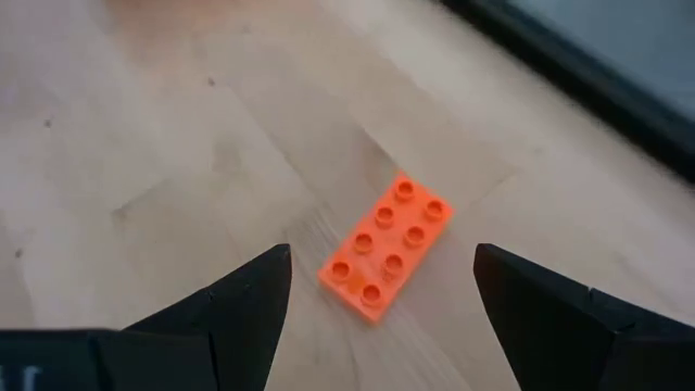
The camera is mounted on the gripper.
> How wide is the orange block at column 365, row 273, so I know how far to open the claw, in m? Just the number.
0.031
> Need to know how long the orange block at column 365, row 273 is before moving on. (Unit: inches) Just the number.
2.4
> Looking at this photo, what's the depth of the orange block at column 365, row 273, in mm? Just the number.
147
